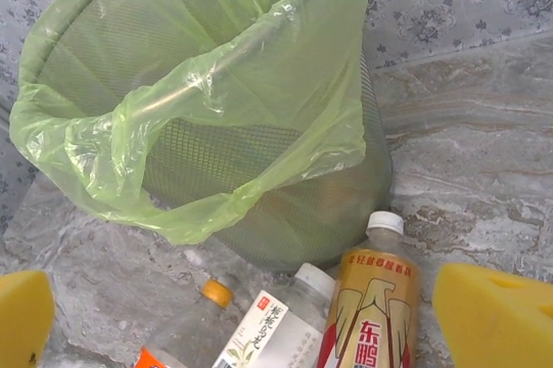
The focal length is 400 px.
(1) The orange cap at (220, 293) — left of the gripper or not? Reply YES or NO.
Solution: YES
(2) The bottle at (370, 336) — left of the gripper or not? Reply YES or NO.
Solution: NO
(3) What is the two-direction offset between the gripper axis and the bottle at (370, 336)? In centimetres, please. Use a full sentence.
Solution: The in-plane displacement from the gripper axis to the bottle at (370, 336) amounts to 9.4 cm right and 18.0 cm down.
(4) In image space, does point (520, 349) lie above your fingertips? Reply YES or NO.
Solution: NO.
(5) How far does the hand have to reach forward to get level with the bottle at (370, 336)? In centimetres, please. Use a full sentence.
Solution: Depth-wise, along the approach, the bottle at (370, 336) lies in front of the fingers by 12.6 cm.
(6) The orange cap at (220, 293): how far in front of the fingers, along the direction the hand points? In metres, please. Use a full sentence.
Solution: The along-axis distance from the fingertips to the orange cap at (220, 293) works out to 0.216 m.
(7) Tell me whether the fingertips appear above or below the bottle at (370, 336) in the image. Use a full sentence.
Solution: The fingertips appear above the bottle at (370, 336) in the image.
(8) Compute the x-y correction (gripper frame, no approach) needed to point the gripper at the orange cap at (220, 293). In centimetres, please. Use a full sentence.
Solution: In gripper coordinates, pointing the fingers straight at the orange cap at (220, 293) calls for a shift of 1.8 cm left and 23.4 cm down.
